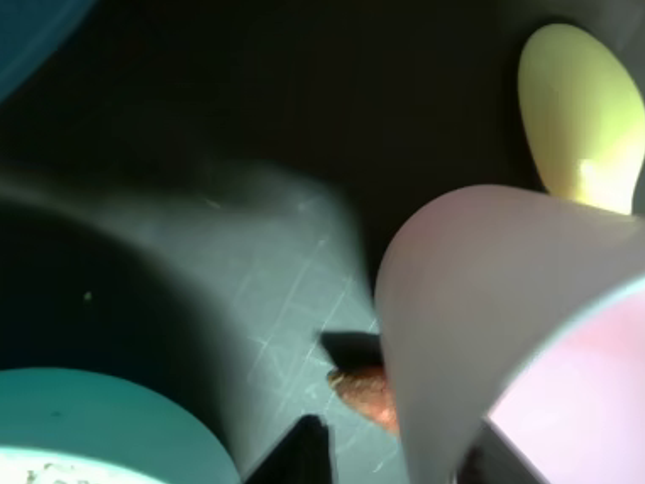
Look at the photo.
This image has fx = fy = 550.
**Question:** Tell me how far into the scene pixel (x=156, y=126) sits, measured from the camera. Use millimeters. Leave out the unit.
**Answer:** 130

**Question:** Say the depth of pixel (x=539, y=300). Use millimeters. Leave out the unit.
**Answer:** 71

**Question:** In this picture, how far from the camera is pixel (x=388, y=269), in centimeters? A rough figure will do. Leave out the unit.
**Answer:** 14

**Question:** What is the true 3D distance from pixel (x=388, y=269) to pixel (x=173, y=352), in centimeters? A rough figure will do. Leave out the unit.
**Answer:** 6

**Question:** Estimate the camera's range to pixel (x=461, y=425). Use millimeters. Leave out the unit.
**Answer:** 72

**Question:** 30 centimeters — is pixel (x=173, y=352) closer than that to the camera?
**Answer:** yes

